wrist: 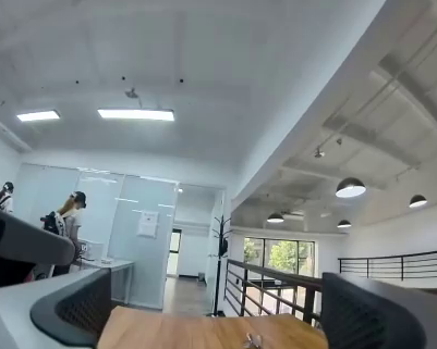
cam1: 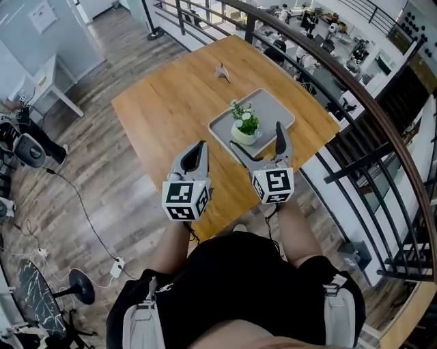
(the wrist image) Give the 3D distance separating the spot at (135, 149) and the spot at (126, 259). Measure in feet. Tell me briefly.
About 7.4 feet, straight-line.
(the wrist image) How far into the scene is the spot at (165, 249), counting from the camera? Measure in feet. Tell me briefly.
Close to 8.7 feet.
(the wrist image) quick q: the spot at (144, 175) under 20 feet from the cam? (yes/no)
Yes.
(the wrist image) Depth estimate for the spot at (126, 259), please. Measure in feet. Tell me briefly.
Depth: 8.1 feet.
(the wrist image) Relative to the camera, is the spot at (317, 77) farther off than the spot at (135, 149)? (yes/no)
No.
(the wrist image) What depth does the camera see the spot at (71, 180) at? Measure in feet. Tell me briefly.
Looks like 9.3 feet.
